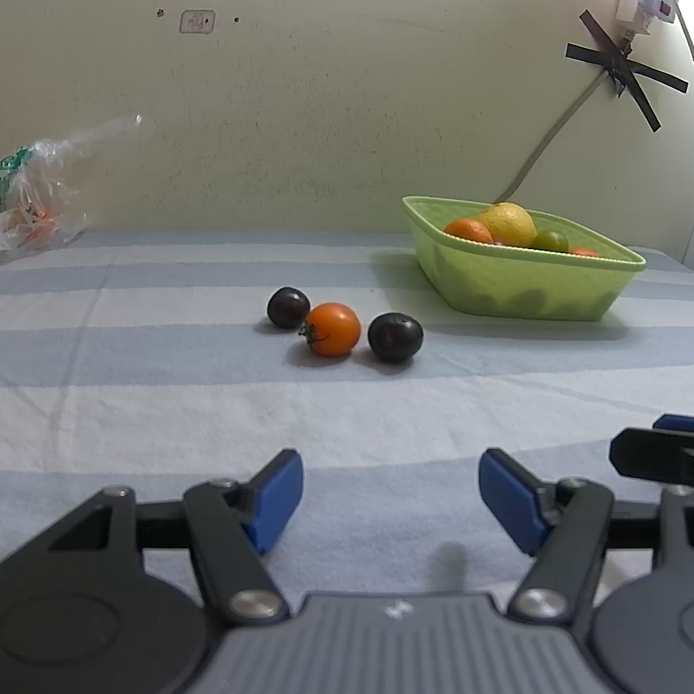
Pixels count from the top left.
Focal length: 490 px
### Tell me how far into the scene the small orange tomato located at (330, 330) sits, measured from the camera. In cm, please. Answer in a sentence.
The camera is separated from the small orange tomato located at (330, 330) by 24.9 cm.

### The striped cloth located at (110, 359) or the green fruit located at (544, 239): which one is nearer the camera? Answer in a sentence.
Looking at the striped cloth located at (110, 359) and the green fruit located at (544, 239), the camera sits closer to the striped cloth.

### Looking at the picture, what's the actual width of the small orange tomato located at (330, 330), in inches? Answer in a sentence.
The width of the small orange tomato located at (330, 330) is 1.2 in.

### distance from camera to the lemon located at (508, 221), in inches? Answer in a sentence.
The camera is separated from the lemon located at (508, 221) by 14.1 in.

